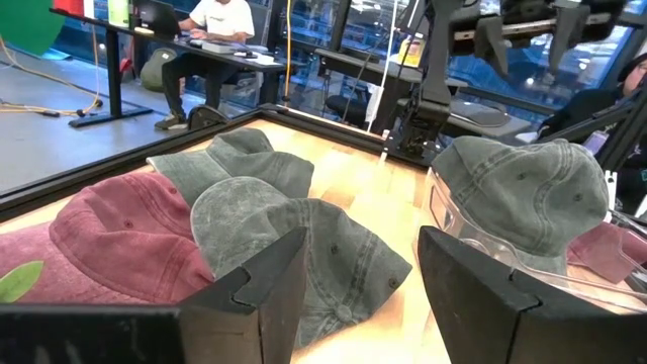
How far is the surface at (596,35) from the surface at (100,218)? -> 22.8 inches
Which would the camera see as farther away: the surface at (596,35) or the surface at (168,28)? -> the surface at (168,28)
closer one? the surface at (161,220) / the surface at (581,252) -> the surface at (161,220)
